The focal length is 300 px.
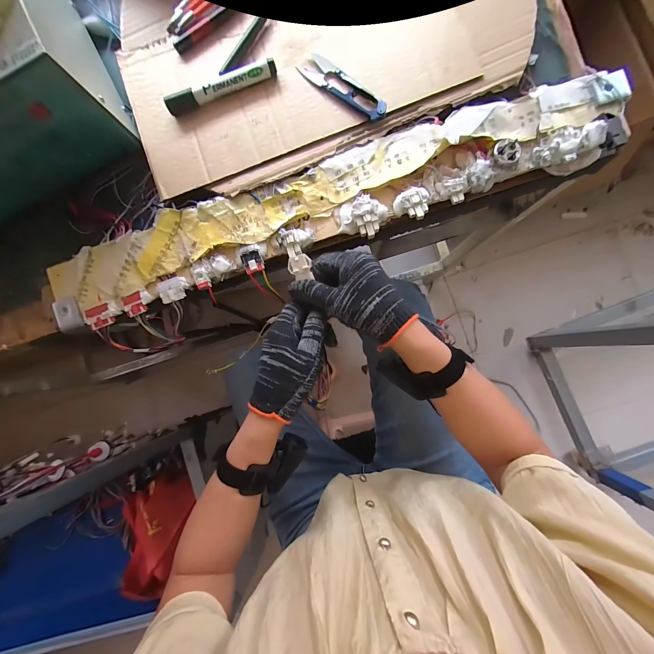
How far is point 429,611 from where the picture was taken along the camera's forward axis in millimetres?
208

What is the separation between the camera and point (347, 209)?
32.9 centimetres

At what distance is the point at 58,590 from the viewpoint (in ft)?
3.883

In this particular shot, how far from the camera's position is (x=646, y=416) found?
41.72 inches

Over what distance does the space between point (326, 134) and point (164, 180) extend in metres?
0.193

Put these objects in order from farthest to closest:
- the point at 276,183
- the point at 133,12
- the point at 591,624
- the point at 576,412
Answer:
the point at 576,412 > the point at 133,12 > the point at 276,183 > the point at 591,624

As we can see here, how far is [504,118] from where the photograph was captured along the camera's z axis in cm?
32.3

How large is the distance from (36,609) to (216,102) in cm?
192.9

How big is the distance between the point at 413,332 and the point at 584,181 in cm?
117.9

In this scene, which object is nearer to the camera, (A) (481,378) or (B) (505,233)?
(A) (481,378)

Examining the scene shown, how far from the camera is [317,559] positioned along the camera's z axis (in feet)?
0.833

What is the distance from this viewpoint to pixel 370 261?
12.07 inches

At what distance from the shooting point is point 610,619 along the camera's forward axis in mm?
161

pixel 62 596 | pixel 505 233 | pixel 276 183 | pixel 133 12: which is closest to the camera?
pixel 276 183

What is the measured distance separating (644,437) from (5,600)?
2478 millimetres

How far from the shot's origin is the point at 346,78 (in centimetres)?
33.4

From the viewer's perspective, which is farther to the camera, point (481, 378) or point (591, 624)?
point (481, 378)

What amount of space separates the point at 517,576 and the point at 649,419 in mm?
1320

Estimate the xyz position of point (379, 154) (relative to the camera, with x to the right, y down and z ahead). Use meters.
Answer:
(0.058, -0.190, 0.328)

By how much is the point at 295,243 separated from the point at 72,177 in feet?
0.951

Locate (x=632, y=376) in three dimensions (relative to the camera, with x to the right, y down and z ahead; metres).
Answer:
(1.098, 0.177, 1.072)

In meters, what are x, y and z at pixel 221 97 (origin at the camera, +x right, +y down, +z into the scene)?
(-0.123, -0.266, 0.346)

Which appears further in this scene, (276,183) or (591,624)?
(276,183)
